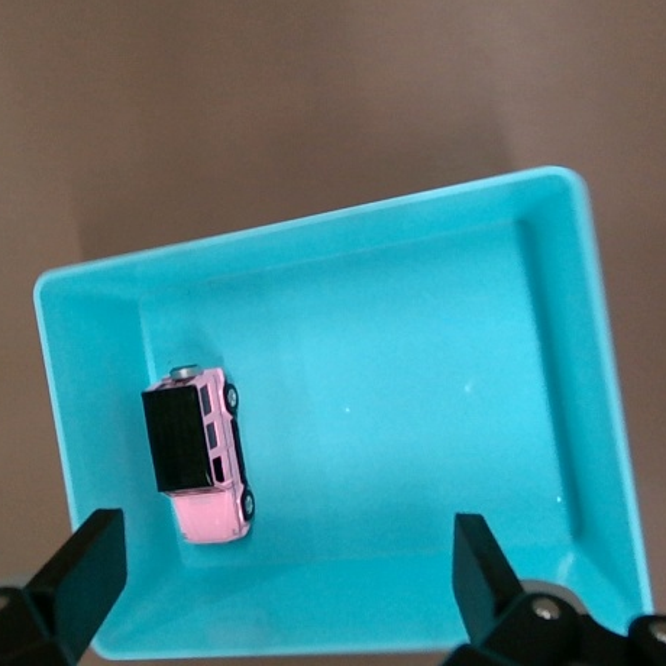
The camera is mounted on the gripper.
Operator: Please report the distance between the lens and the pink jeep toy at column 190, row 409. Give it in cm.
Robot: Maybe 37.5 cm.
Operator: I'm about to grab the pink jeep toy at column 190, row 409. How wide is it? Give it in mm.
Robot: Around 61 mm, I'd say.
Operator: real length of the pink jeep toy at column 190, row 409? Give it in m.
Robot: Best guess, 0.128 m.
